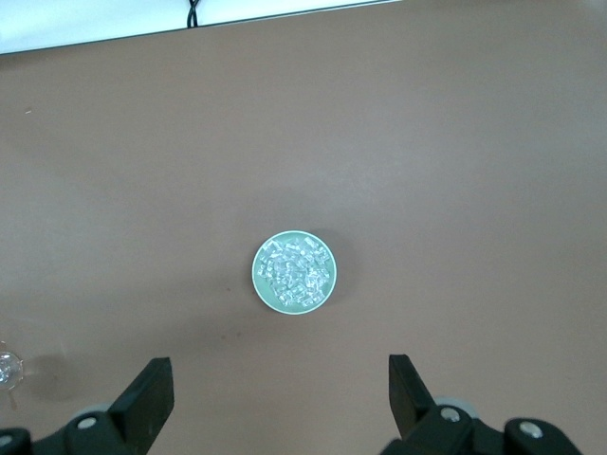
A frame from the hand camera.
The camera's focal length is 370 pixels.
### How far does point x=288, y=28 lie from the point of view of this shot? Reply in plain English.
Point x=288, y=28 sits 24.5in from the camera.

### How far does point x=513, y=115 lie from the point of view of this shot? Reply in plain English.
Point x=513, y=115 sits 24.8in from the camera.

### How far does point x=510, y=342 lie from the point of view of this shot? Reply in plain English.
Point x=510, y=342 sits 25.3in from the camera.

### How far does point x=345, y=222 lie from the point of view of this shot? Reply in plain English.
Point x=345, y=222 sits 25.0in from the camera.

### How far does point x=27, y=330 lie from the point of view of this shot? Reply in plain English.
Point x=27, y=330 sits 25.1in from the camera.

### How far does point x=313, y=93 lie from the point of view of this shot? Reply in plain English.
Point x=313, y=93 sits 24.7in from the camera.

